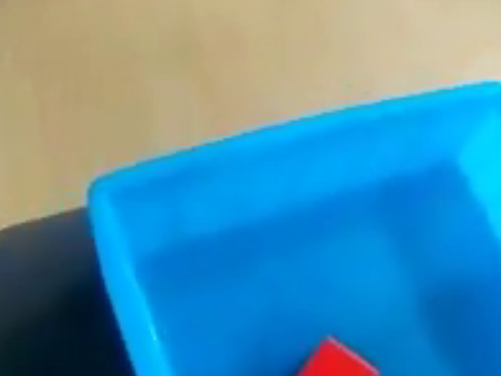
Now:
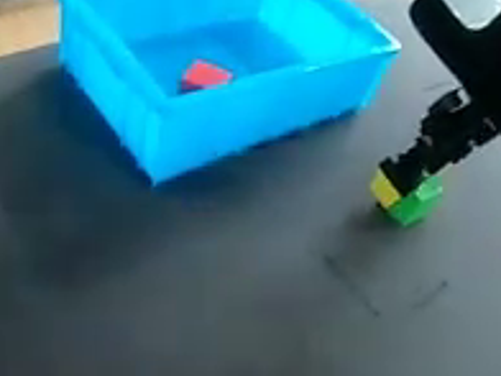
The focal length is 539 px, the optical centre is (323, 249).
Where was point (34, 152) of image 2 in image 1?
out of view
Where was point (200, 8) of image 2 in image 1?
[362, 168]
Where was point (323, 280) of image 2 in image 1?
out of view
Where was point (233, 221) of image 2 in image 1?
out of view
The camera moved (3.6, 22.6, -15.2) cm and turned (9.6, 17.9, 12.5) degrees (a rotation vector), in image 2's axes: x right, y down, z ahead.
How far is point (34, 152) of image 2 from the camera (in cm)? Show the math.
Same point in image 1: out of view, so can't triangulate
Depth by eye ≈ 32.1 cm
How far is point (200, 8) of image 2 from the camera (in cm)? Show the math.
Same point in image 1: (362, 168)
Lens distortion: too large to triangulate
Depth by eye ≈ 43.9 cm
